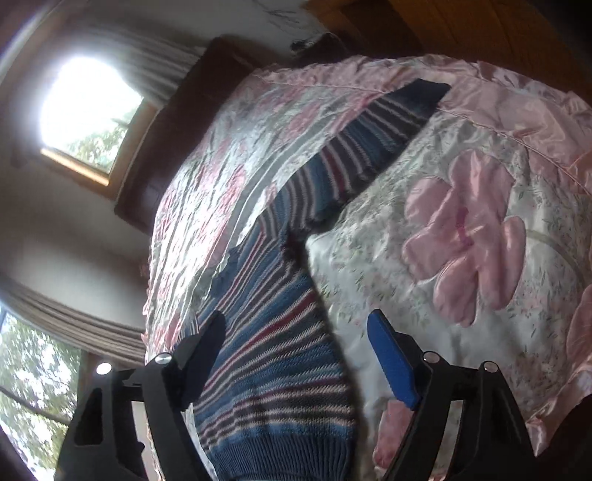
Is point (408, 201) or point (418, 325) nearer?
point (418, 325)

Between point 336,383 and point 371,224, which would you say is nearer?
point 336,383

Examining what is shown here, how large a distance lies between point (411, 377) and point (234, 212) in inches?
25.66

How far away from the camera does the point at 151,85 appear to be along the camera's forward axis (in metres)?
1.096

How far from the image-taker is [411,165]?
0.822 ft

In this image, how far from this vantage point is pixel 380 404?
19.4cm

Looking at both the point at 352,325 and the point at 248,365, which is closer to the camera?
the point at 352,325

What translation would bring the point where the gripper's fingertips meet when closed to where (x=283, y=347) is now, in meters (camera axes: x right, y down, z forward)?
(-0.021, 0.107, 0.195)

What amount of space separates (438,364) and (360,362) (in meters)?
0.186

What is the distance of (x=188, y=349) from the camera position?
3.14 inches

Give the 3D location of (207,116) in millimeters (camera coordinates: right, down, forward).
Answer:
(-684, -1055, 1428)

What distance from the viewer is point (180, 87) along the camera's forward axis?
1.224 meters

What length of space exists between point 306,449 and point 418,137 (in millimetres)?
457

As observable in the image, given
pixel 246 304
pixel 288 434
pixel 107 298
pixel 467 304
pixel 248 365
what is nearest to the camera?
pixel 467 304

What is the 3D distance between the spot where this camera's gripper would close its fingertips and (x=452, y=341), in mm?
152

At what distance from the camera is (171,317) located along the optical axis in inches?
34.27

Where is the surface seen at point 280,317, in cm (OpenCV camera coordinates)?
(-2.5, 10.1, 35.2)

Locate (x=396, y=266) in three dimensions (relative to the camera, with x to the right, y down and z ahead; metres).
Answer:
(0.109, 0.014, 0.230)

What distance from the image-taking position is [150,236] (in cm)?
192.1

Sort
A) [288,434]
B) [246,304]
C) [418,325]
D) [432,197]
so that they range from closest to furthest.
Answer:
[418,325] < [432,197] < [288,434] < [246,304]

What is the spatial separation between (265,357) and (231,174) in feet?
2.462

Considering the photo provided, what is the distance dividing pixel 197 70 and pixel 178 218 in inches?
46.21

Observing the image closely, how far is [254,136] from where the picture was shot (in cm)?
78.8

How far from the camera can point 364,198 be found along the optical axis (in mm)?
297

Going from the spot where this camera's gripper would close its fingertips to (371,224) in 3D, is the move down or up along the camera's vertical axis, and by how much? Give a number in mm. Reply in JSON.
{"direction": "up", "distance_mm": 72}

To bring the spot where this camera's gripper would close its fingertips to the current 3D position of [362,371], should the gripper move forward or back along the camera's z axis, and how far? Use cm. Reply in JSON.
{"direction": "forward", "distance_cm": 9.4}

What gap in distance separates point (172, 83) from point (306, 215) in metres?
1.752
